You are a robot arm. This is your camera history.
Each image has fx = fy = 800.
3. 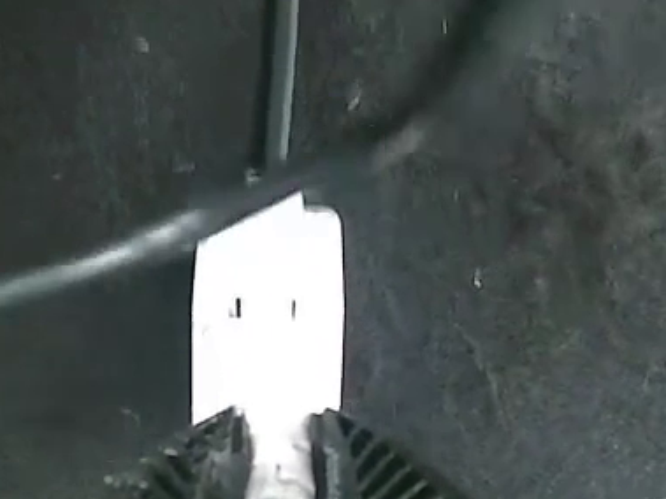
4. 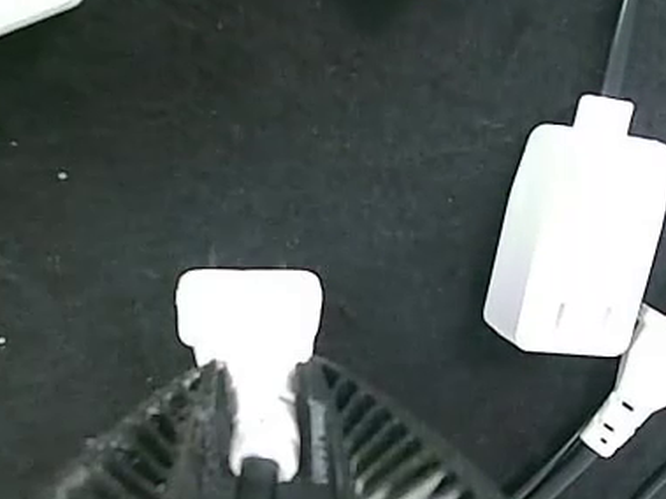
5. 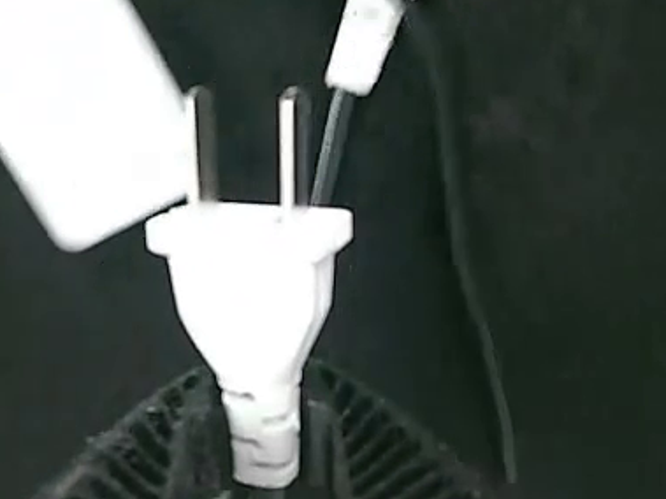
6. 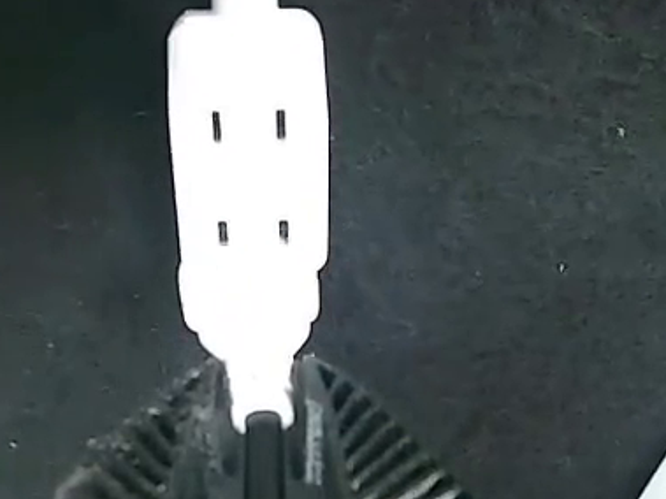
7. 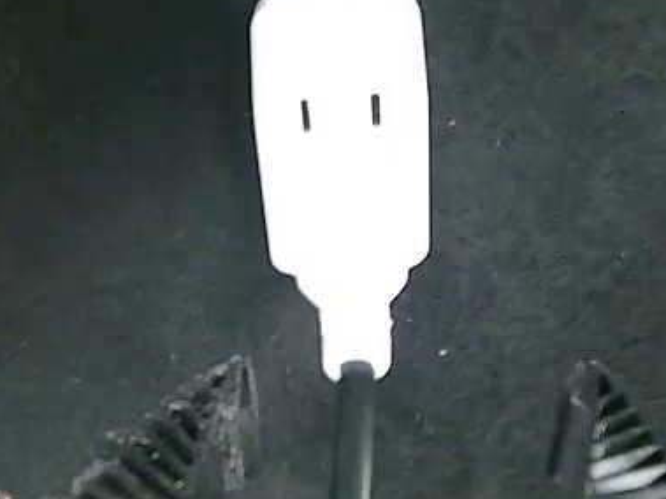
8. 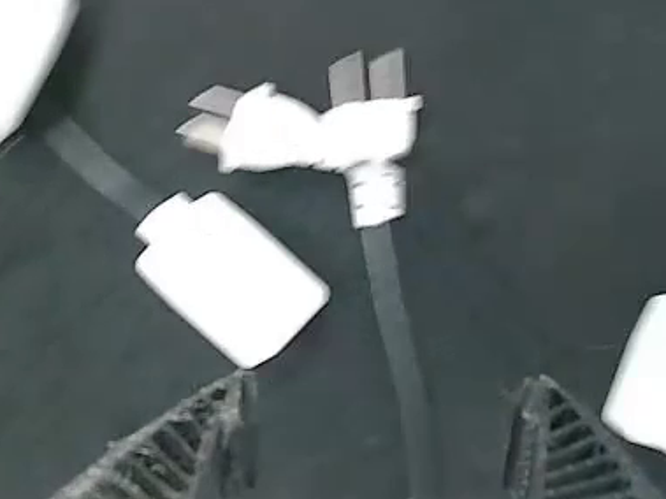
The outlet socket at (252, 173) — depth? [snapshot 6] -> 134mm
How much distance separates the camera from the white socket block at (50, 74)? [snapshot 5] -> 135mm
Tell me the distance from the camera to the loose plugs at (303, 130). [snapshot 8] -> 255mm
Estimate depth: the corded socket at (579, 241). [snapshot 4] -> 173mm
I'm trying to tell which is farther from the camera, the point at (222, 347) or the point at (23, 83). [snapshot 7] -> the point at (222, 347)
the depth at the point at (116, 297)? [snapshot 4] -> 171mm
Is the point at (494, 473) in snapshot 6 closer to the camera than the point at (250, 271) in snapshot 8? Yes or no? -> yes
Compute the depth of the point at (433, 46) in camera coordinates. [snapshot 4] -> 169mm
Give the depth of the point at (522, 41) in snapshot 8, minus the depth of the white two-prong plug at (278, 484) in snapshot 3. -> 141mm
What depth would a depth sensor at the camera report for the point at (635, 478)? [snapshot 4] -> 223mm
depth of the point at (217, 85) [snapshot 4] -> 162mm
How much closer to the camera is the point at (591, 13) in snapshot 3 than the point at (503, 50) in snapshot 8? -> 110mm
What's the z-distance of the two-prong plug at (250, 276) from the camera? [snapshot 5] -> 108mm
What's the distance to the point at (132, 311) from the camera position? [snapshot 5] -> 168mm
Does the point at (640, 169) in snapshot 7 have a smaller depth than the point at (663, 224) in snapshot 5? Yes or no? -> yes
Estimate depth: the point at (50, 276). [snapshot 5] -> 163mm
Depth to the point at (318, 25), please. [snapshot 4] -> 162mm
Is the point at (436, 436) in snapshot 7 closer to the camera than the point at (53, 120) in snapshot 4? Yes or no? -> no
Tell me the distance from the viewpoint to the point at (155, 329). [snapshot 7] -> 175mm
